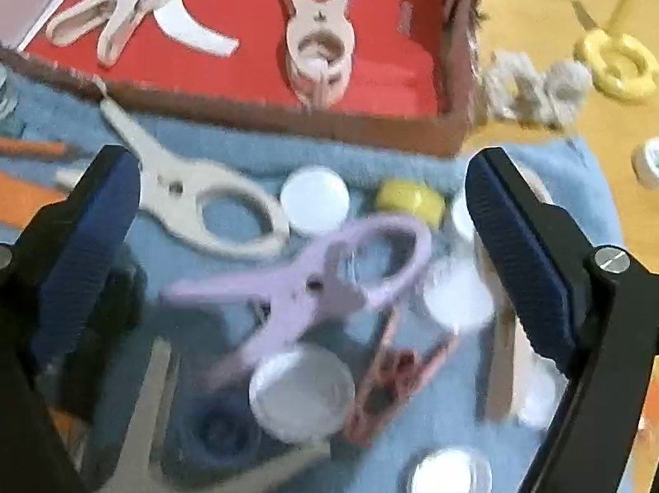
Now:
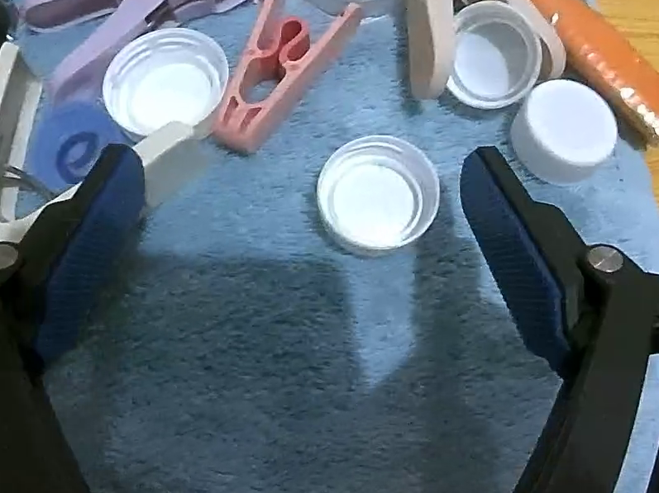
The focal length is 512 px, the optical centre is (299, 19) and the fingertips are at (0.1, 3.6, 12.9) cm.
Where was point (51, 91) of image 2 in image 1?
[199, 380]
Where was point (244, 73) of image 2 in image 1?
[367, 393]
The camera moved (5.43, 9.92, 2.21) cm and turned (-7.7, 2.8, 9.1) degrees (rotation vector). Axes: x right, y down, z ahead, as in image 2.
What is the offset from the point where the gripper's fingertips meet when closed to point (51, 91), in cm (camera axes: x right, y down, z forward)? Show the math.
In image 1: (199, 380)
Lens distortion: too large to triangulate
Depth by eye ≈ 14.5 cm
Right of the camera ≈ -7.7 cm
Down from the camera ≈ 2.2 cm
Offset = (right, down, depth) − fingertips = (-7.7, 2.2, 14.5) − (0.1, 3.6, 12.9) = (-7.8, -1.4, 1.6) cm
Between the fingers? no
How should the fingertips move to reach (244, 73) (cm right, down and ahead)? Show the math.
In image 1: (367, 393)
Lens distortion: too large to triangulate
Depth by eye ≈ 15.0 cm
Right of the camera = (x − centre x) × depth / focal length = (244 − 299) × 15.0 / 512 = -1.6 cm
Down from the camera = (y − centre y) × depth / focal length = (73 − 19) × 15.0 / 512 = 1.6 cm
Offset = (right, down, depth) − fingertips = (-1.6, 1.6, 15.0) − (0.1, 3.6, 12.9) = (-1.7, -2.0, 2.1) cm
Between the fingers? no
